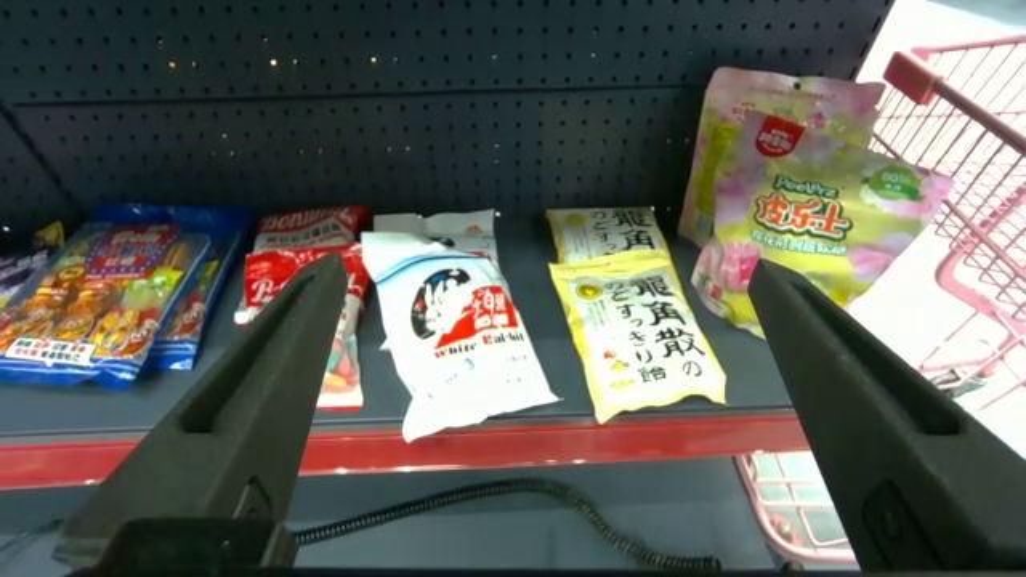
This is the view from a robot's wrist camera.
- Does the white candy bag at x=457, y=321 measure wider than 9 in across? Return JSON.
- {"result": false}
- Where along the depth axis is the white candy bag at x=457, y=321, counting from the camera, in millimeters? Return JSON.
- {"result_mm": 472}
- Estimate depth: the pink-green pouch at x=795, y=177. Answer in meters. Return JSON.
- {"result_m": 0.455}
